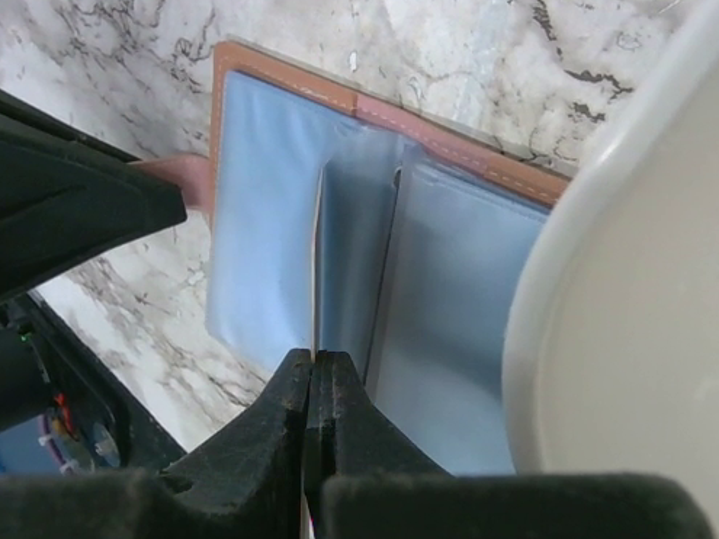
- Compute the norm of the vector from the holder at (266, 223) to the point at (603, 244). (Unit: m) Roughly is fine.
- Approximately 0.11 meters.
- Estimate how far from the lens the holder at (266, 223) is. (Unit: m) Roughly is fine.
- Approximately 0.20 meters.
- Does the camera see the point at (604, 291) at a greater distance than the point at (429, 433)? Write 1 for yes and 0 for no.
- 0
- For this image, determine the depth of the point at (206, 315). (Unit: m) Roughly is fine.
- Approximately 0.25 meters.
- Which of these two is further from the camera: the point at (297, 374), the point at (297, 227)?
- The point at (297, 227).
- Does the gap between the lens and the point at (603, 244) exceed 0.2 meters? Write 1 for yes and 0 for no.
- 0
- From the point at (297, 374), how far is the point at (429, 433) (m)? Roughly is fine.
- Approximately 0.07 meters.
